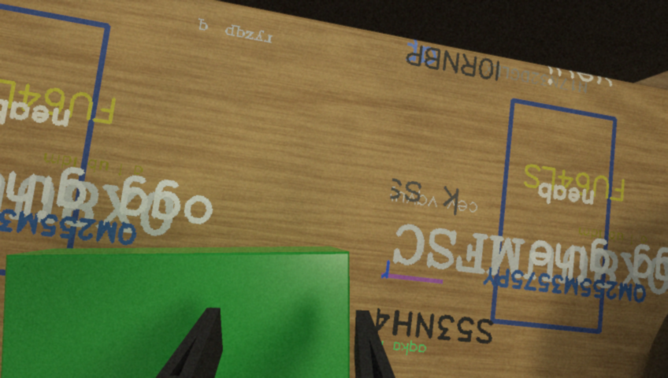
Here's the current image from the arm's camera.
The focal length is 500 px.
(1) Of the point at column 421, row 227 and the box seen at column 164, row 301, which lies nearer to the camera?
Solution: Between the point at column 421, row 227 and the box seen at column 164, row 301, the one that comes first in depth is the box seen at column 164, row 301.
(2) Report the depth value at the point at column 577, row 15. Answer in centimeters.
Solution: The point at column 577, row 15 appears at a camera distance of 71.8 centimeters.
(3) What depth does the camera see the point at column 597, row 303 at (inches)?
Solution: The estimated depth of the point at column 597, row 303 from the camera is 8.5 inches.
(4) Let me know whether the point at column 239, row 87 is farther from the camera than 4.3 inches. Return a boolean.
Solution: true
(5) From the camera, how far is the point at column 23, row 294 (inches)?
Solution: The z-distance from the camera to the point at column 23, row 294 is 5.6 inches.
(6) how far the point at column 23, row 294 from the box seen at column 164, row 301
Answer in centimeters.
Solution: The point at column 23, row 294 and the box seen at column 164, row 301 are 3.9 centimeters apart.
